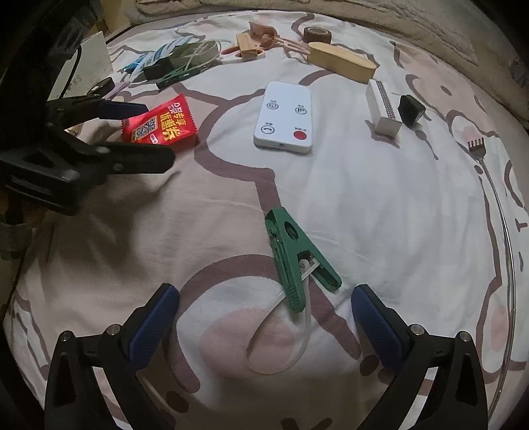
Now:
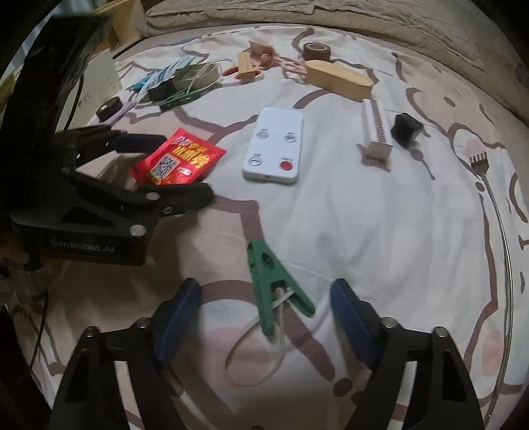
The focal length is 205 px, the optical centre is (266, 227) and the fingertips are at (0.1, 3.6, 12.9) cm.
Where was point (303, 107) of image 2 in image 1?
[308, 84]
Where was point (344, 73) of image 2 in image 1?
[346, 55]
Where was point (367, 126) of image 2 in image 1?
[376, 103]
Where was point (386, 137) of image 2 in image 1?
[395, 114]
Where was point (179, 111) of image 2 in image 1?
[178, 87]
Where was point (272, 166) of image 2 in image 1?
[286, 135]
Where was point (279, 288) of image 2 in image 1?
[303, 260]
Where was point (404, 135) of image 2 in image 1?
[409, 116]
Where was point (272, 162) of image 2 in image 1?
[285, 131]
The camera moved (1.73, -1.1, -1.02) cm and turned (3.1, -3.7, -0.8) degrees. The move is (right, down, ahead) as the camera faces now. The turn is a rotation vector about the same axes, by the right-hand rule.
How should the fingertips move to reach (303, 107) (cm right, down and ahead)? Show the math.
In image 1: (308, 84)
Lens distortion: too large to triangulate
Depth by eye ≈ 17.4 cm
Right of the camera ≈ 3.7 cm
Down from the camera ≈ -11.9 cm
From the fingertips = (right, down, depth) - fingertips = (3.7, -11.9, 17.4) - (0.1, 3.6, 12.9) = (3.6, -15.5, 4.5) cm
Between the fingers? no
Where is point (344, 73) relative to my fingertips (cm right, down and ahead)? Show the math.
In image 1: (346, 55)
Lens distortion: too large to triangulate
Depth by eye ≈ 17.1 cm
Right of the camera ≈ 8.9 cm
Down from the camera ≈ -17.6 cm
From the fingertips = (right, down, depth) - fingertips = (8.9, -17.6, 17.1) - (0.1, 3.6, 12.9) = (8.8, -21.2, 4.2) cm
Between the fingers? no
